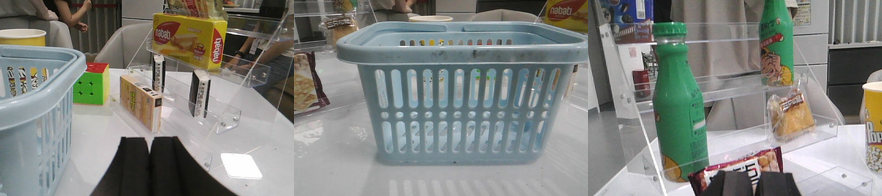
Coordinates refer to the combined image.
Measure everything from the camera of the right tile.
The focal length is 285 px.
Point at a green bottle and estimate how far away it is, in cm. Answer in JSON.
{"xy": [680, 105], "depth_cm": 35.9}
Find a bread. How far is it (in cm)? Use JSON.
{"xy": [789, 113], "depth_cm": 49.5}
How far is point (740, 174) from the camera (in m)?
0.112
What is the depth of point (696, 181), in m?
0.353
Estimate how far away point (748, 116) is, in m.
1.030
